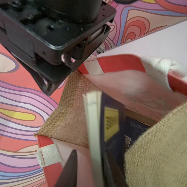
Question: State the lateral offset of the white handle near column 162, row 67 with respect to the gripper tips. Report lengths in centimetres.
Answer: Right by 6.8 cm.

Question: tell me up or down in the wrist image to point at the white handle near column 162, row 67
Answer: Up.

Question: depth of the white handle near column 162, row 67
Report lengths in centimetres.
Answer: 10.9 cm.

